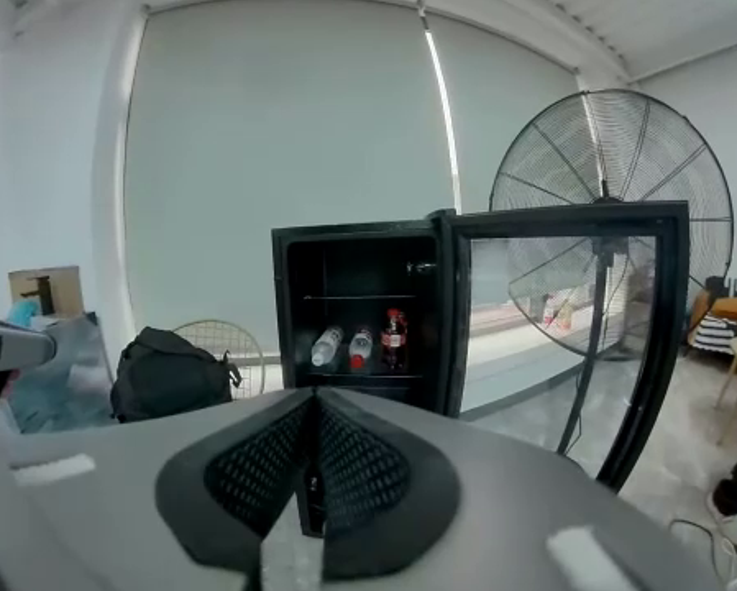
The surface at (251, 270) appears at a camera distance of 108 cm.
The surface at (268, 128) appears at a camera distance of 96 cm.
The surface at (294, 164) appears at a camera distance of 103 cm.
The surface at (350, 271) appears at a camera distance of 84 cm.
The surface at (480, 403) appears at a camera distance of 137 cm.
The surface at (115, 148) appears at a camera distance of 69 cm.
